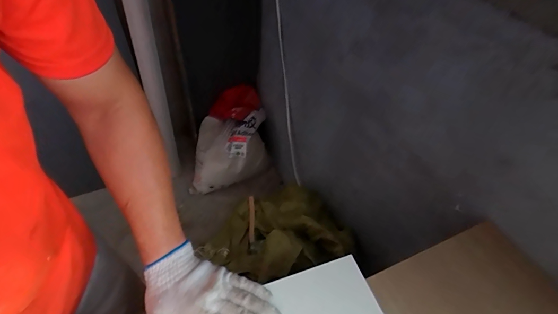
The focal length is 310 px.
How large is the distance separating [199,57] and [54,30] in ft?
4.529

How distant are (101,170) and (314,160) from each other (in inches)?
32.48

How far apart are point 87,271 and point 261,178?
99.3 cm

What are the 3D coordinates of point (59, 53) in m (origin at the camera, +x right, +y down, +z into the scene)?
(-0.204, -0.096, 0.292)

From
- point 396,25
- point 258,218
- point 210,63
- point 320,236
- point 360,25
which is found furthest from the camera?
point 210,63

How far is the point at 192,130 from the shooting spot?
1.456m

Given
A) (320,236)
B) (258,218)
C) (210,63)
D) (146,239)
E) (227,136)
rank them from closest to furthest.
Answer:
(146,239), (320,236), (258,218), (227,136), (210,63)

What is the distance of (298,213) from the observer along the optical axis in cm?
95.9

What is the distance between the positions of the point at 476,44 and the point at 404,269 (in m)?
0.359

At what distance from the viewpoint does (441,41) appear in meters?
0.503

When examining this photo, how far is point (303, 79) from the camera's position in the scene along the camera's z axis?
1.080 m

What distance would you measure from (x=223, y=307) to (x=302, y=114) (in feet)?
2.753

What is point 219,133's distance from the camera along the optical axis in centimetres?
140.6

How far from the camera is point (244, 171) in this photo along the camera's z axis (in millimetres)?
1507

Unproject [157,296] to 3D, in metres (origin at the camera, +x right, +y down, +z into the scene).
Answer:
(-0.153, 0.175, 0.397)

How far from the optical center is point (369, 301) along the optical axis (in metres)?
0.435

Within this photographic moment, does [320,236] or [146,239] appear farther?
[320,236]

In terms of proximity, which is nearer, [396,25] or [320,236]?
[396,25]

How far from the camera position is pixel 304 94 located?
1100 millimetres

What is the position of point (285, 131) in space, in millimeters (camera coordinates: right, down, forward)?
(28, -107, 1315)

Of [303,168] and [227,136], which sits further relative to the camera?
[227,136]

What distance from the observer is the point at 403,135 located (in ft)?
2.550

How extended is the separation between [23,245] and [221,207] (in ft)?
3.825
